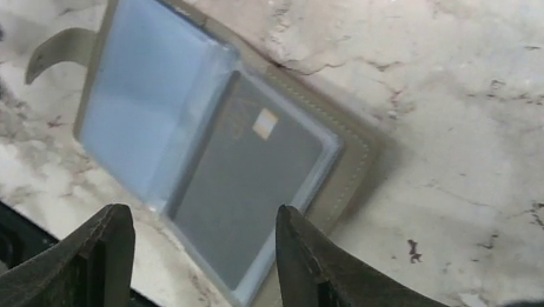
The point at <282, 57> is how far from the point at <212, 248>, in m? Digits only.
0.092

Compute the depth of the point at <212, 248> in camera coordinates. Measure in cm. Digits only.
23.5

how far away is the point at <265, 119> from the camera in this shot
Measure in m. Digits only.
0.208

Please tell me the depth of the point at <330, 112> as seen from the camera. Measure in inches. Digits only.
7.9

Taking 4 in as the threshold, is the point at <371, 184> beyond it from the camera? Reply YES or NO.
YES

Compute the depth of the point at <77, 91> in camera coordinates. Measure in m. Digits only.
0.287

